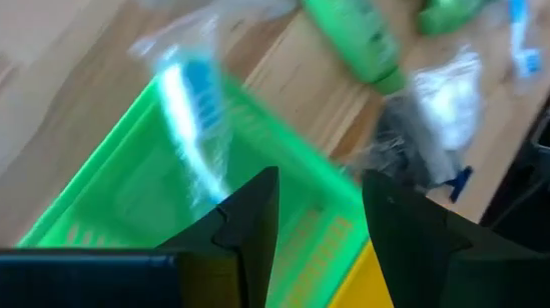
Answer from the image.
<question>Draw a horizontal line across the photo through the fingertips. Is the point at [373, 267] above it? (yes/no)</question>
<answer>No.</answer>
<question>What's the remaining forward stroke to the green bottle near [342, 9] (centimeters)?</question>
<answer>About 12.4 cm.</answer>
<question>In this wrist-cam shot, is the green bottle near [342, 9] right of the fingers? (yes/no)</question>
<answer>Yes.</answer>
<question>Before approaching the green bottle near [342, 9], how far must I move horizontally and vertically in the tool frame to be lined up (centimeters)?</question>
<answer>2.2 cm to the right, then 5.8 cm up.</answer>
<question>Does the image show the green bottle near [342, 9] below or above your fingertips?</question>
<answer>Above.</answer>
